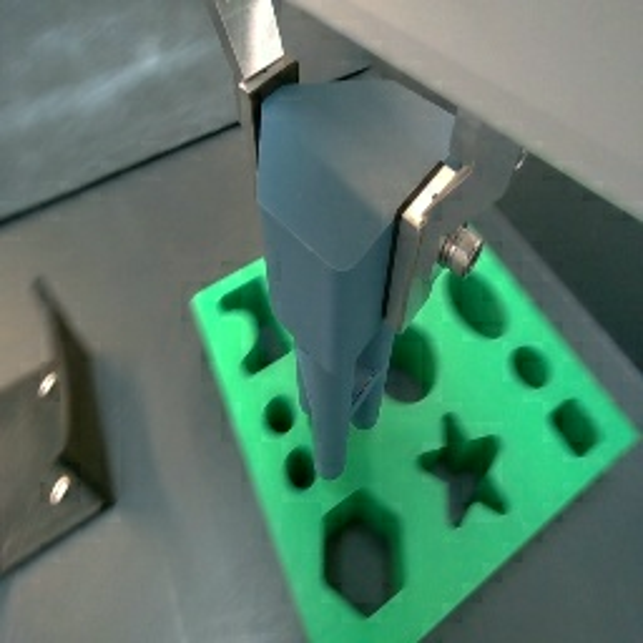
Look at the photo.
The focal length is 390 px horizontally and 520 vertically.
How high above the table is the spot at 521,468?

~5.0 centimetres

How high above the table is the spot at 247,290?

~4.2 centimetres

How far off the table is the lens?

~29.2 centimetres

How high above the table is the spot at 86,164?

~1.6 centimetres

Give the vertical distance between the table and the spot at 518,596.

~0.0 centimetres

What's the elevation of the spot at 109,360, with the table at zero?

~0.0 centimetres

